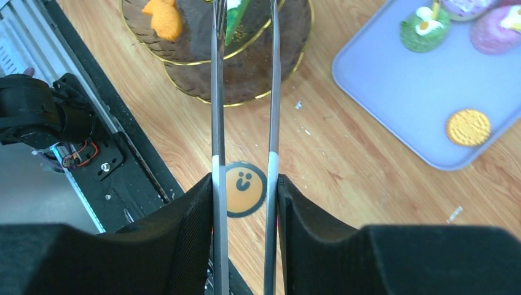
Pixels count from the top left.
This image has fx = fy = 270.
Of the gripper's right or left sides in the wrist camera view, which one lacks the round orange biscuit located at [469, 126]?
Left
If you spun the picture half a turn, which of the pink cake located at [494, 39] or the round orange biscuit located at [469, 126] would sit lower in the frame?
The pink cake
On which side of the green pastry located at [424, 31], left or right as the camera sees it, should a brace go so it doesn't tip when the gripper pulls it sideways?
Left
